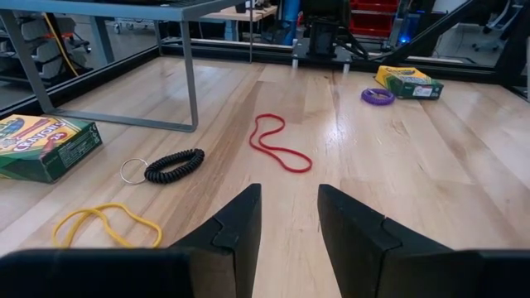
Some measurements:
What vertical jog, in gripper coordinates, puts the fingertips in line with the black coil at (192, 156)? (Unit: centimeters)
Down 4.4 centimeters.
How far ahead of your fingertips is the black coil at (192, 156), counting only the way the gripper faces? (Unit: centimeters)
16.2 centimeters.
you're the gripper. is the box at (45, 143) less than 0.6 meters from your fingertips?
Yes.
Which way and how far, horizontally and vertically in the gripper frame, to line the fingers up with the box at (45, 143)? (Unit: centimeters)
Left 21.7 centimeters; down 2.2 centimeters.
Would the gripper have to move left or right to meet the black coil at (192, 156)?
Left.
